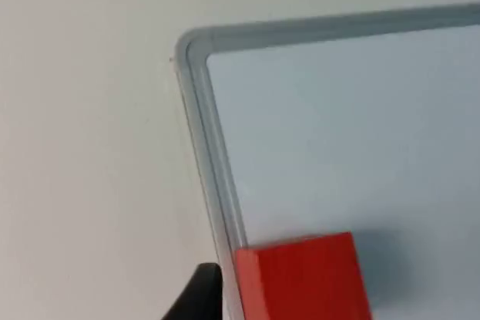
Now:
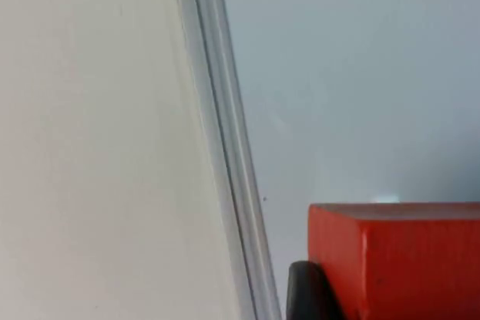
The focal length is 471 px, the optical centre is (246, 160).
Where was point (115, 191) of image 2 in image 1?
[145, 240]
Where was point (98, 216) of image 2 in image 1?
[131, 259]
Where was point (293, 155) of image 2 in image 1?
[278, 213]
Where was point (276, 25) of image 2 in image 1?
[265, 119]
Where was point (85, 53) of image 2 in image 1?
[127, 137]
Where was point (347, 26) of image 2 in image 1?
[315, 121]
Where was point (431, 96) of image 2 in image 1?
[376, 171]
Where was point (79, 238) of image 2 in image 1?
[116, 277]
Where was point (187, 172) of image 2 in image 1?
[199, 225]
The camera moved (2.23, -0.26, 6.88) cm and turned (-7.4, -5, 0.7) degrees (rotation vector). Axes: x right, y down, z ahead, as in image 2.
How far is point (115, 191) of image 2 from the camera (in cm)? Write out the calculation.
In image 1: (145, 240)
Lens distortion: small
Without the rotation = (145, 240) rotated by (7.4, 5, -0.7) degrees = (189, 179)
Shift in x = 189 - 115 = 74 px
Pixels from centre = 189 - 246 = -57 px
Depth = (focal length * move right - pixels from centre * move ahead) / shift = (471 * 2.23 - (-57) * 6.88) / 74 = (1050.33 - (-392.16)) / 74 = 1442.49 / 74 = 19.5 cm
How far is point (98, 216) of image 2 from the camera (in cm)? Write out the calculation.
In image 1: (131, 259)
Lens distortion: small
Without the rotation = (131, 259) rotated by (7.4, 5, -0.7) degrees = (176, 197)
Shift in x = 176 - 98 = 78 px
Pixels from centre = 176 - 246 = -70 px
Depth = (focal length * move right - pixels from centre * move ahead) / shift = (471 * 2.23 - (-70) * 6.88) / 78 = (1050.33 - (-481.6)) / 78 = 1531.93 / 78 = 19.6 cm
